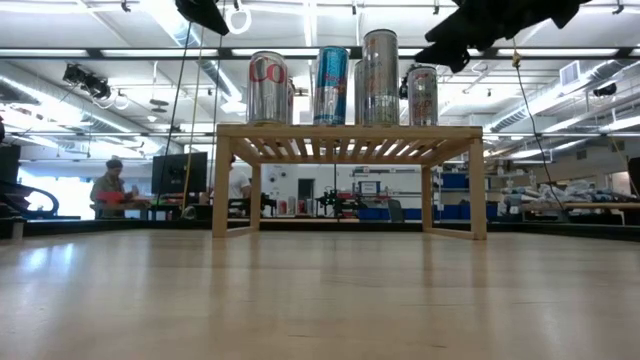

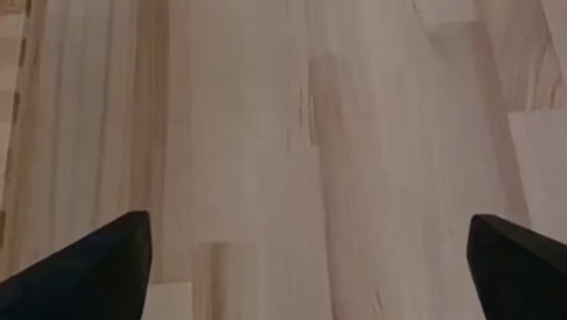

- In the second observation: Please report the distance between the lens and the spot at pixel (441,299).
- 35.0 cm.
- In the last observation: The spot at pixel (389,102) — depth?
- 39.6 cm.
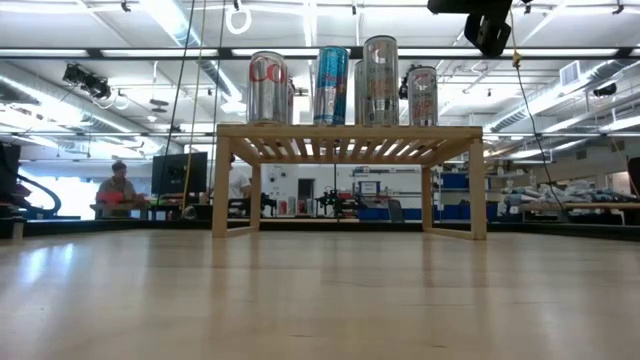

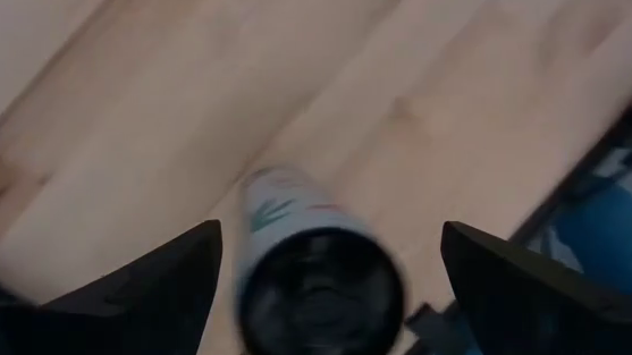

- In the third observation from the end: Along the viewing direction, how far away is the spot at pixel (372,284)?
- 35.5 cm.
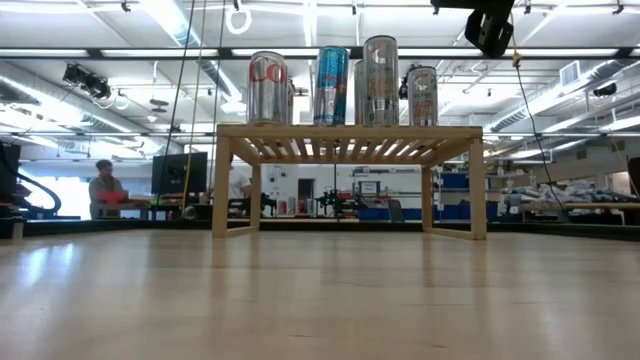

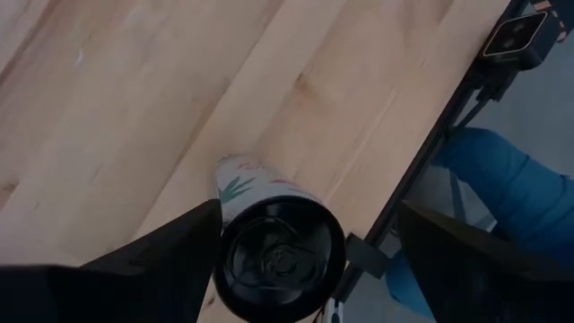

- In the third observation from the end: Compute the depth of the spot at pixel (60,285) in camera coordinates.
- 24.5 cm.
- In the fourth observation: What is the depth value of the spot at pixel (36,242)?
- 23.7 cm.
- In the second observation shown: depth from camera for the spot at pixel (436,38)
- 41.1 cm.
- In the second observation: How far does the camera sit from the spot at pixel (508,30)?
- 41.0 cm.
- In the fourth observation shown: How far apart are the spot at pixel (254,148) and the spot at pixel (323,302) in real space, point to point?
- 15.9 cm.
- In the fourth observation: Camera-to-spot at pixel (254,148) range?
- 25.8 cm.
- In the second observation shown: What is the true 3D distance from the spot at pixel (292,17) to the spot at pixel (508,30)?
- 16.8 cm.
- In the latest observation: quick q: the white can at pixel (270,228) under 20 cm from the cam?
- Yes.
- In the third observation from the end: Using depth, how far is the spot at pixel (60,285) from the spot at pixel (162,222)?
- 8.1 cm.
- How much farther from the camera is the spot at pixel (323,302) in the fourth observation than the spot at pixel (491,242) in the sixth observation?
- 4.6 cm.
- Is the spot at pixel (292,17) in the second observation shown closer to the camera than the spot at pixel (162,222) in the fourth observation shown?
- No.
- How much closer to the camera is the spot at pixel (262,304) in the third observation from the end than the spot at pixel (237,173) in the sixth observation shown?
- 6.7 cm.
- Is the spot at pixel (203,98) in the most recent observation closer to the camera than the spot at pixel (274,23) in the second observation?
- Yes.
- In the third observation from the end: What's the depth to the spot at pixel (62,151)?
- 23.1 cm.
